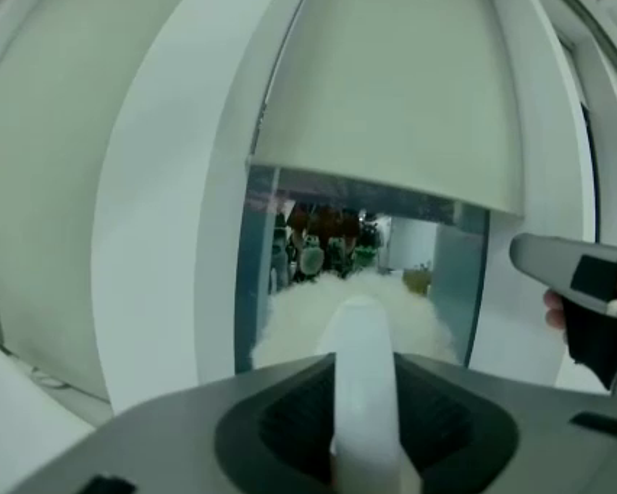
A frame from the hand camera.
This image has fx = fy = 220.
Given 20 cm, is the spot at [307, 154] nearer the camera than that? True or false?
false
distance camera the spot at [552, 210]
(Unit: cm) Leave out the unit.
36.0
Depth of the spot at [225, 110] from the viewer? (Unit: cm) Leave out the unit.
30.5
Under 20 cm from the camera, the spot at [354, 48]? True or false?
false
Tell me how far into the scene the spot at [529, 154] sits, measured from the camera. (Unit: cm) Leave out the unit.
43.1
Say the depth of the spot at [464, 177]. (Unit: cm) Leave out the unit.
45.2
